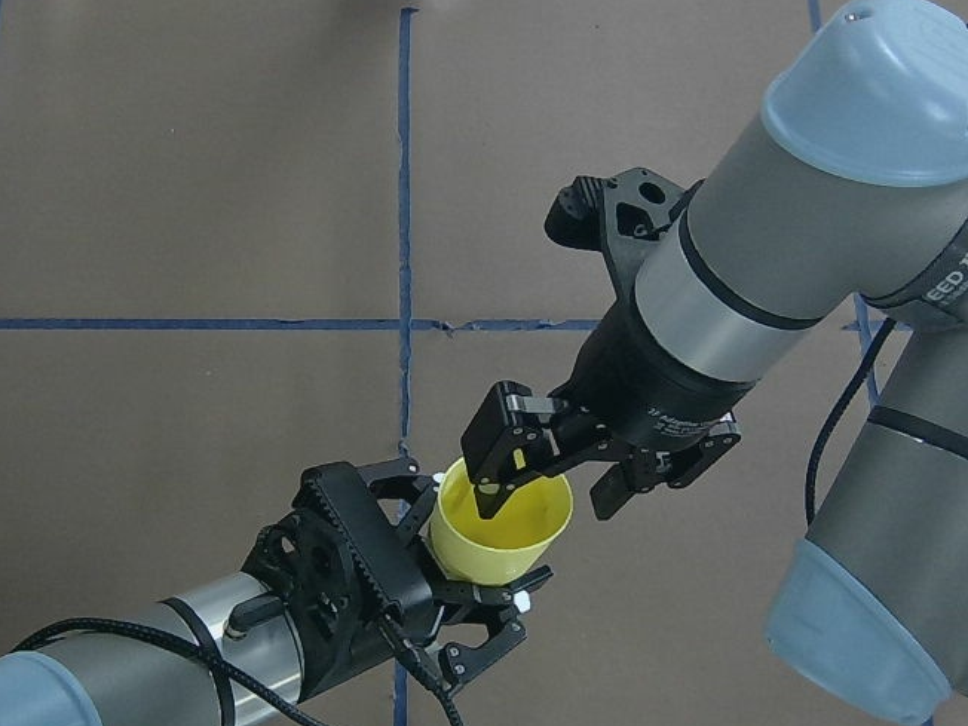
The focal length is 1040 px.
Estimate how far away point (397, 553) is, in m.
0.480
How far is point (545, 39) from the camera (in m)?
1.012
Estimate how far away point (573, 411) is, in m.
0.515
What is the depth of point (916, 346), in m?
0.414
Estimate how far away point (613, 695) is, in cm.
78.7
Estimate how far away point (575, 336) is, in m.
0.894
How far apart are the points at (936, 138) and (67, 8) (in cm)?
91.1
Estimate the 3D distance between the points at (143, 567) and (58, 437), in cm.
13.6
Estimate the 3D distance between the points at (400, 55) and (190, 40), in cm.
20.3
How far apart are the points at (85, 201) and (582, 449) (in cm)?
60.1
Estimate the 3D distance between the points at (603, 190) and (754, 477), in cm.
41.4
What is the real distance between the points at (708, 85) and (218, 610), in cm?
74.6
